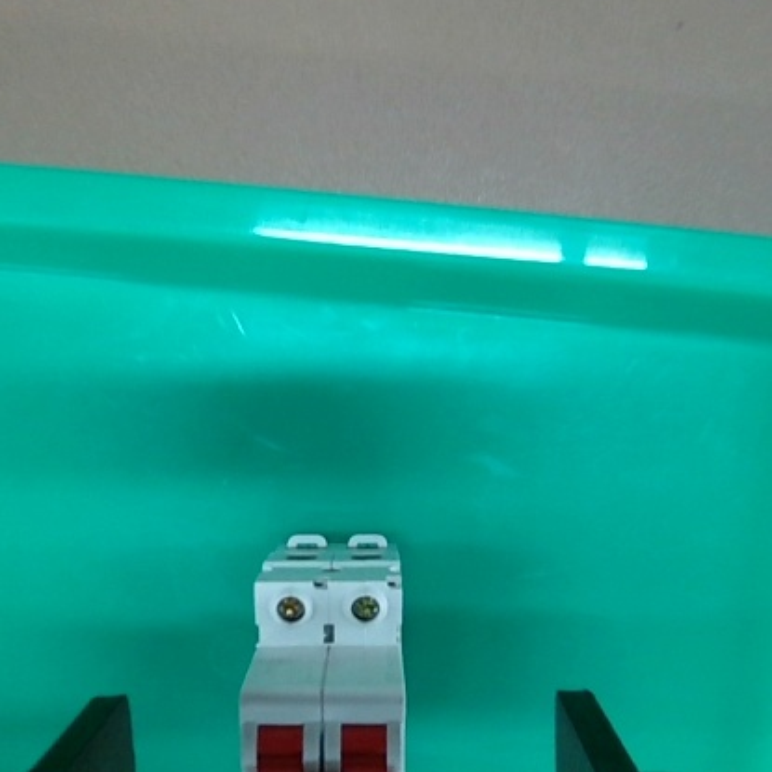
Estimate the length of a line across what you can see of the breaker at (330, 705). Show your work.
Actual size ≈ 3.5 cm
Edge pixels: (240, 705), (404, 705)
Size in pixels = 404 − 240 = 164 px
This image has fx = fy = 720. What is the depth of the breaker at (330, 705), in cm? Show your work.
Depth = focal length × actual size / size in pixels = 720 × 3.5 / 164 = 15.4 cm
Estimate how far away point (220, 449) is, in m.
0.210
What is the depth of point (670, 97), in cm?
20.0
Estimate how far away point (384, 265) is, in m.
0.185
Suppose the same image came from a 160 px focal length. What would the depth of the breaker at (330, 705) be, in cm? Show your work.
Depth = focal length × actual size / size in pixels = 160 × 3.5 / 164 = 3.4 cm
